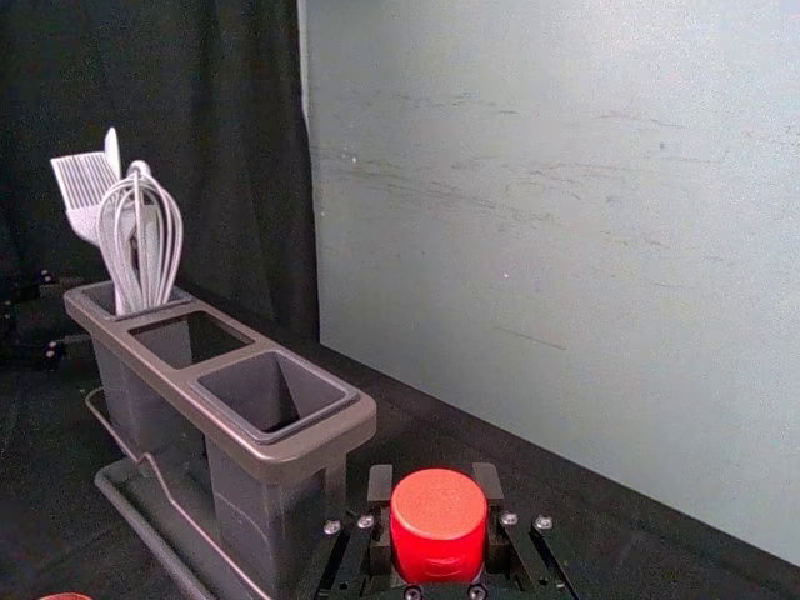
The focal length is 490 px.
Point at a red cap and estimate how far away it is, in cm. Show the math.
Location: (438, 515)
Edge pixels: (390, 526), (488, 526)
Size in pixels = 488 - 390 = 98 px
Real size ≈ 2.6 cm
Depth = focal length * real size / size in pixels = 490 * 2.6 / 98 = 13.0 cm
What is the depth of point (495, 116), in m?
0.695
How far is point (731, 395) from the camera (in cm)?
60.4
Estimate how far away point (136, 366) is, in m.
0.250
